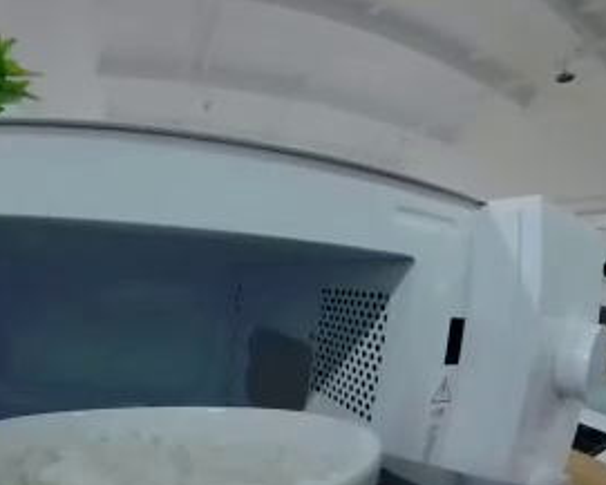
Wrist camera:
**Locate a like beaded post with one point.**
I can't see the like beaded post here.

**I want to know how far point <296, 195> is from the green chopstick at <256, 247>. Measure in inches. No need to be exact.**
I can't spot any green chopstick.

**Tell which is farther away: point <135, 139> or point <39, 278>.**
point <39, 278>

**Locate a white microwave and estimate the distance from the camera (inches).**
<108, 289>, 12 inches

